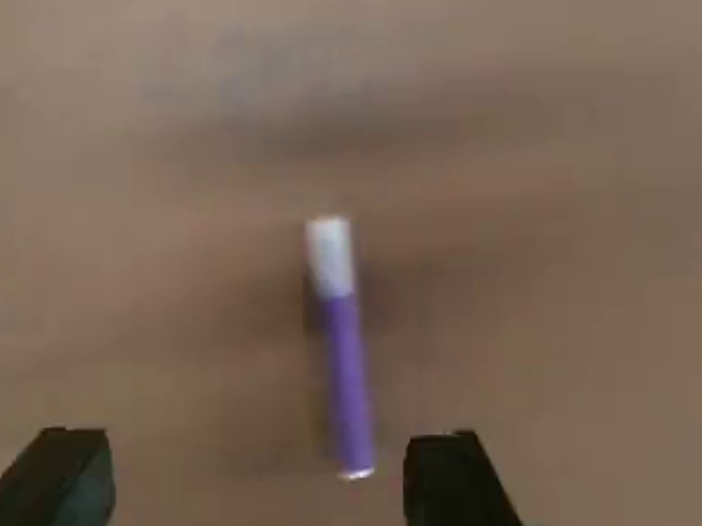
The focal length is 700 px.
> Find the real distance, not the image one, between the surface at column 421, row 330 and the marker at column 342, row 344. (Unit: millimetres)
38 mm.
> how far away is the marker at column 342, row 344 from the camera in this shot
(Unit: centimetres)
32.9 cm.
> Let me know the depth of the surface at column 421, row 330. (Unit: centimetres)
33.5 cm.
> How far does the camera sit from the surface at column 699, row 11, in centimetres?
29.8 cm.
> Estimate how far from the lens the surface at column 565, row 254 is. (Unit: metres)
0.327 m.
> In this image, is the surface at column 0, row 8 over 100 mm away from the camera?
Yes.
